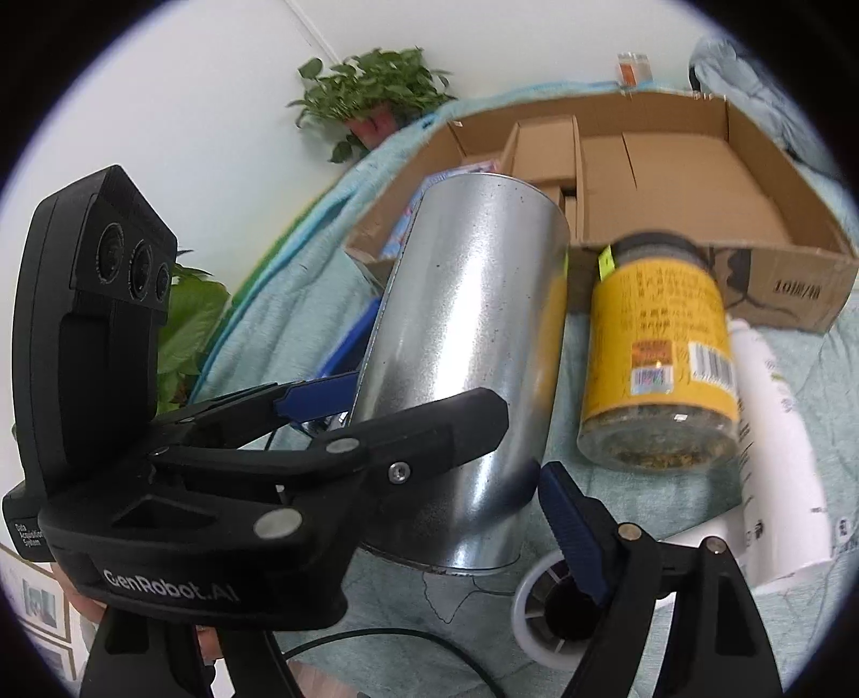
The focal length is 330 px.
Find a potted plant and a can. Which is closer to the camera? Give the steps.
Potted plant: pixel (344, 97), depth ≈ 55.8 cm
Can: pixel (472, 311), depth ≈ 10.6 cm
Comparison: 10.6 < 55.8
Closer: can
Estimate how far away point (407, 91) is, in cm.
58.4
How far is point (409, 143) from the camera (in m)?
0.525
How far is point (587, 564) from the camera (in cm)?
6.8
